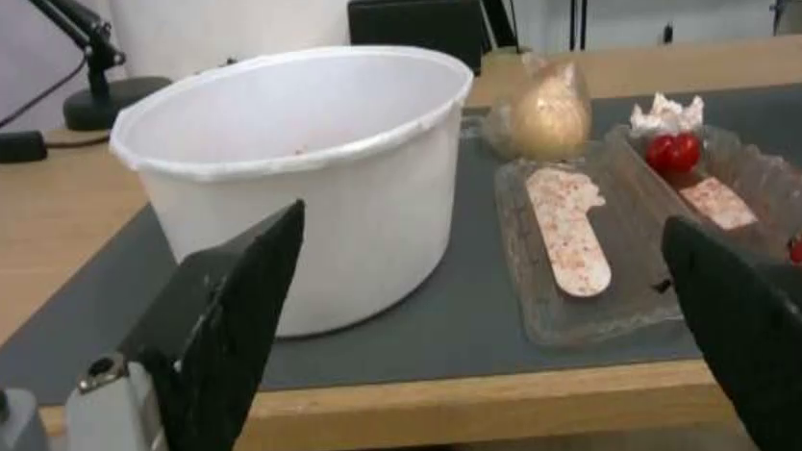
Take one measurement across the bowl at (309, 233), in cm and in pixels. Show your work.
Physical size ≈ 21.2 cm
Opposite edges: (282, 54), (325, 332)
Size in the image = √((325 - 282)² + (332 - 54)²) = 281 px
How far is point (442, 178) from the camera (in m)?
0.294
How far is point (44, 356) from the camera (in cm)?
27.5
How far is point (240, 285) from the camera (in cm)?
9.2
